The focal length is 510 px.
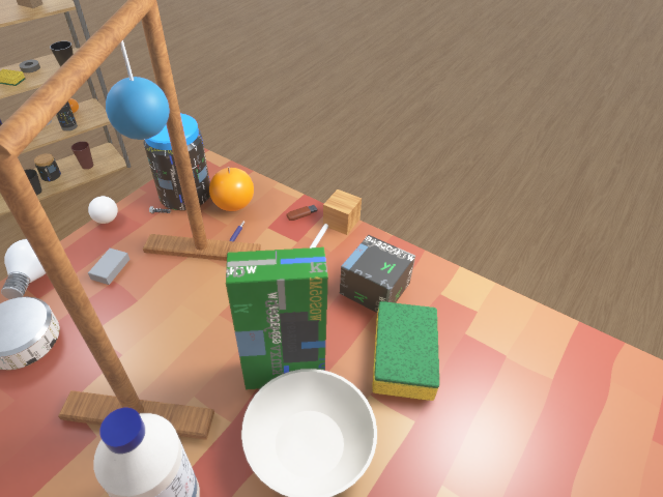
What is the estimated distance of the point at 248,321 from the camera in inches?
18.47

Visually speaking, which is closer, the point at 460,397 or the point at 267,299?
the point at 267,299

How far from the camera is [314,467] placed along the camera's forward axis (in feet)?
1.638

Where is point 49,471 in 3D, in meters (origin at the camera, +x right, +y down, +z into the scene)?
(-0.279, 0.221, 0.489)

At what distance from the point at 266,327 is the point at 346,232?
0.927 feet

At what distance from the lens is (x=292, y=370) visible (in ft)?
1.766

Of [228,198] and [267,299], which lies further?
[228,198]

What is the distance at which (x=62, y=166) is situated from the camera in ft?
7.256

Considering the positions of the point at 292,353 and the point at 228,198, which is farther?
the point at 228,198

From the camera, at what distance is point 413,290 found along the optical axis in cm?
66.6

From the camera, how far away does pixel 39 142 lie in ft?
6.377

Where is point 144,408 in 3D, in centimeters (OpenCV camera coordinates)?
(-19.7, 16.9, 52.7)

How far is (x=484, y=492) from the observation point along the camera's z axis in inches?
19.45

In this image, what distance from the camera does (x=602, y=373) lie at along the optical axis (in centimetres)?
59.0

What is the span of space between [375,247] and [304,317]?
7.79 inches

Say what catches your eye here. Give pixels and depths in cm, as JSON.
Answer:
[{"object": "bulb", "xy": [21, 269], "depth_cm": 61.8}, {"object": "cube", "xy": [342, 211], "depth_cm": 70.9}, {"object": "ball", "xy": [103, 209], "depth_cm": 71.1}]

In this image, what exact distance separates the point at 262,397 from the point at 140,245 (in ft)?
1.039

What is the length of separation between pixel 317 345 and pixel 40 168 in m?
2.025
